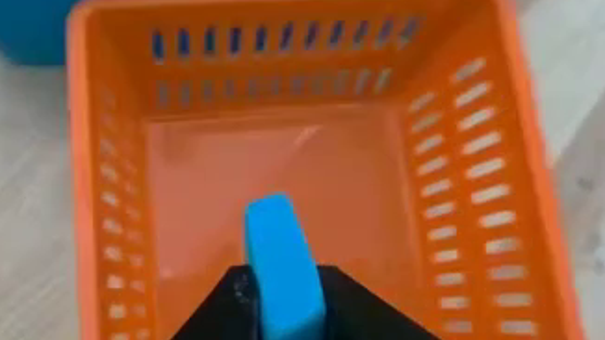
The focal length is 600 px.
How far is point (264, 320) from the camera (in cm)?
8.9
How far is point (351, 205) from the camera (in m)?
0.20
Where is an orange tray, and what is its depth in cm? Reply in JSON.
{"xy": [498, 177], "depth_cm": 15.7}
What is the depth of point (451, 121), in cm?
17.6
